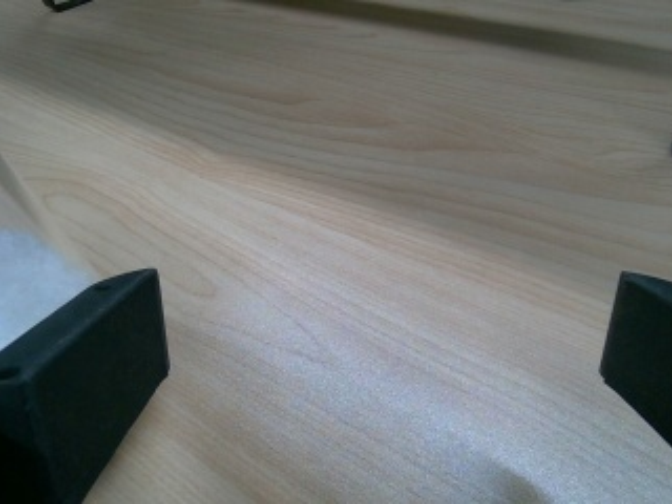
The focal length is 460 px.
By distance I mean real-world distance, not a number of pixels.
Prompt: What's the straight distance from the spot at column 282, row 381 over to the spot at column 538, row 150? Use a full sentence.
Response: The spot at column 282, row 381 and the spot at column 538, row 150 are 212 mm apart.

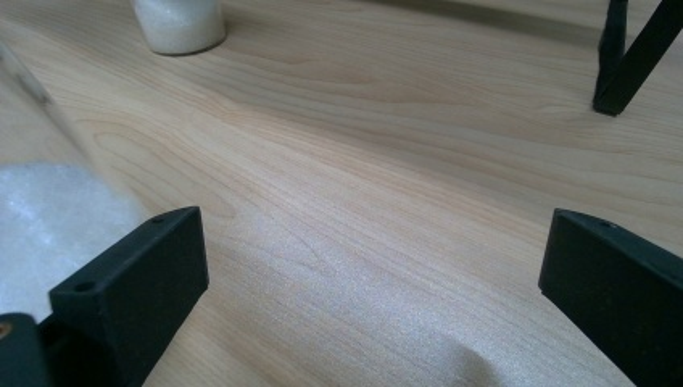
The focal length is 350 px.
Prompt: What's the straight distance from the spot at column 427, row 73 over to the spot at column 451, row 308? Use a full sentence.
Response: The spot at column 427, row 73 and the spot at column 451, row 308 are 218 mm apart.

